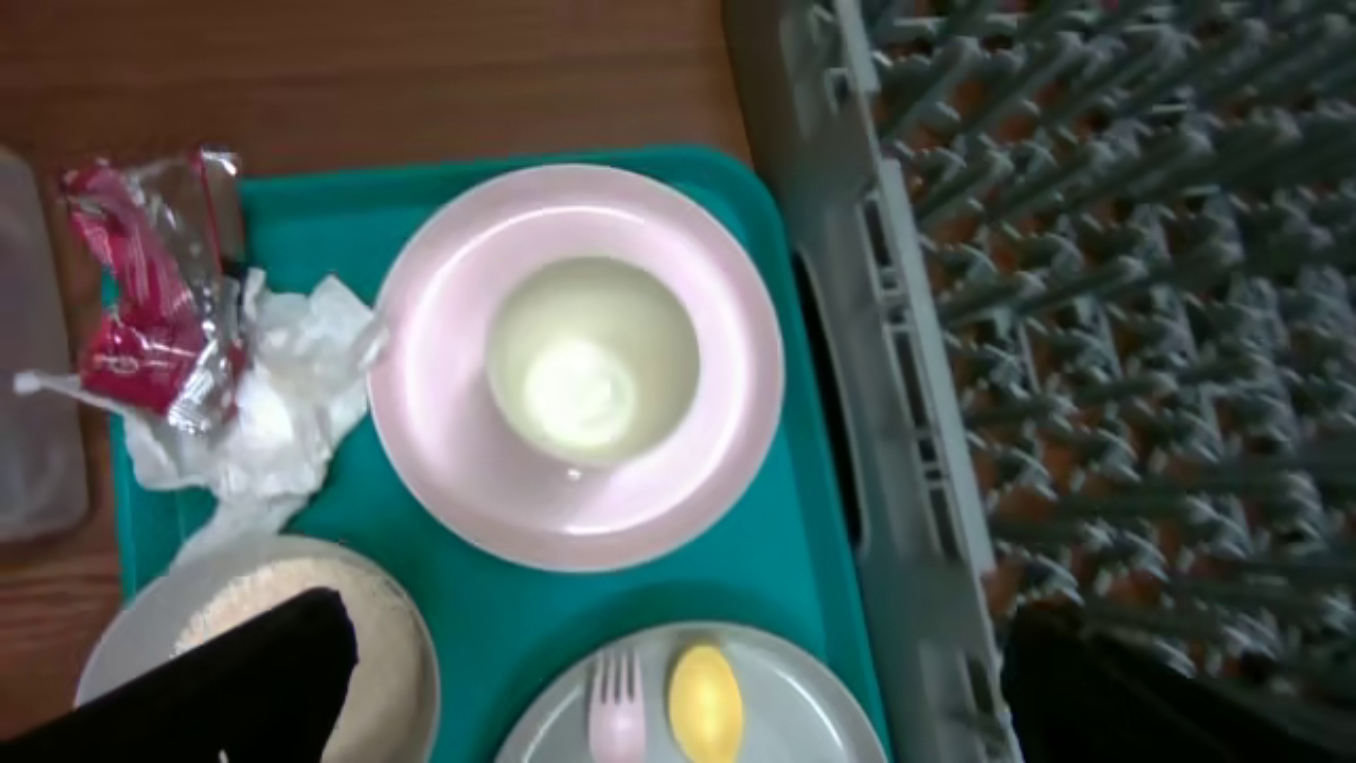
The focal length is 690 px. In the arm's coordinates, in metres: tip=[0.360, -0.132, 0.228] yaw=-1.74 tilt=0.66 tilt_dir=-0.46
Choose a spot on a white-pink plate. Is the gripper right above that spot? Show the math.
White-pink plate: pixel (719, 424)
Where the gripper would land: (569, 541)
Error right in the picture ≈ 0.070 m
Error up in the picture ≈ 0.055 m
Picture right, in the arm's axes = (cos(yaw), sin(yaw)) = (cos(-1.74), sin(-1.74)) = (-0.168, -0.986)
Picture up, in the arm's axes = (-sin(yaw), cos(yaw)) = (0.986, -0.168)
Move = error right × picture right + error up × picture up = 0.070 × (-0.168, -0.986) + 0.055 × (0.986, -0.168) = (0.042, -0.078) m
New position = tip + move = (0.360, -0.132) + (0.042, -0.078) = (0.402, -0.210) m
Distance to move = √(0.042² + (-0.078)²) = 0.089 m
Lined up (within 0.02 m)? 0.089 ≥ 0.02, so no
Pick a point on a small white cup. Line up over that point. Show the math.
Small white cup: pixel (590, 359)
Where the gripper would land: (569, 541)
Error right in the picture ≈ 0.007 m
Error up in the picture ≈ 0.083 m
Picture right, in the arm's axes = (cos(yaw), sin(yaw)) = (cos(-1.74), sin(-1.74)) = (-0.168, -0.986)
Picture up, in the arm's axes = (-sin(yaw), cos(yaw)) = (0.986, -0.168)
Move = error right × picture right + error up × picture up = 0.007 × (-0.168, -0.986) + 0.083 × (0.986, -0.168) = (0.081, -0.021) m
New position = tip + move = (0.360, -0.132) + (0.081, -0.021) = (0.441, -0.153) m
Distance to move = √(0.081² + (-0.021)²) = 0.084 m
Lined up before the move (within 0.02 m)? 0.084 ≥ 0.02, so no
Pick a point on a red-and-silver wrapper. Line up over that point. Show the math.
Red-and-silver wrapper: pixel (151, 285)
Where the gripper would land: (569, 541)
Error right in the picture ≈ -0.161 m
Error up in the picture ≈ 0.095 m
Picture right, in the arm's axes = (cos(yaw), sin(yaw)) = (cos(-1.74), sin(-1.74)) = (-0.168, -0.986)
Picture up, in the arm's axes = (-sin(yaw), cos(yaw)) = (0.986, -0.168)
Move = error right × picture right + error up × picture up = -0.161 × (-0.168, -0.986) + 0.095 × (0.986, -0.168) = (0.121, 0.143) m
New position = tip + move = (0.360, -0.132) + (0.121, 0.143) = (0.481, 0.011) m
Distance to move = √(0.121² + 0.143²) = 0.187 m
Lined up before the move (within 0.02 m)? 0.187 ≥ 0.02, so no
